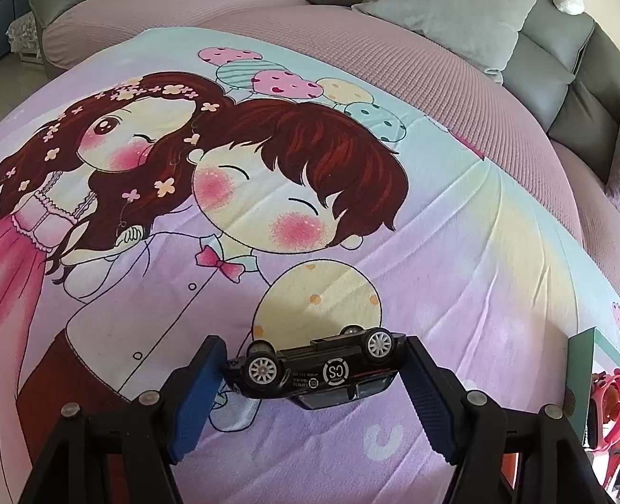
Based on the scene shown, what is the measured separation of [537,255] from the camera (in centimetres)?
20.7

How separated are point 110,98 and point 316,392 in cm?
25.9

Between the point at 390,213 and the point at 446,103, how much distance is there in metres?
0.273

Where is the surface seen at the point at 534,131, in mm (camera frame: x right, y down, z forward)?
(472, -262, 438)

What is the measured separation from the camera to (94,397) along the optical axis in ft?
0.300

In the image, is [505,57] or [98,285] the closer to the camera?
[98,285]

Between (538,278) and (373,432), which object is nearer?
(373,432)

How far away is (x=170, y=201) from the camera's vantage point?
5.89 inches

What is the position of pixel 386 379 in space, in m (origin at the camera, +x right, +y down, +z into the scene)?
(0.030, 0.049, 0.102)

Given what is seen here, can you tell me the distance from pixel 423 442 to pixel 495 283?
0.122 m

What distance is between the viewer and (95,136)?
6.11 inches

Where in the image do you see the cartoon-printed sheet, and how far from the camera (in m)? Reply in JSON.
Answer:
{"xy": [358, 204], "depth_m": 0.176}

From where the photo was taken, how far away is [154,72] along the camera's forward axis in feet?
0.662

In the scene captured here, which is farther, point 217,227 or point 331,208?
point 331,208

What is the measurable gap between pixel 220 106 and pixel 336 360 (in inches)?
7.55

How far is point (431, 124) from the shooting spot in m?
0.268

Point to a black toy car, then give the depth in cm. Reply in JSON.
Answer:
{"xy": [335, 373], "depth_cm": 9.7}

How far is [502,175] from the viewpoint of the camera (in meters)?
0.265

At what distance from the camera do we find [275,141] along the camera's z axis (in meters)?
0.186
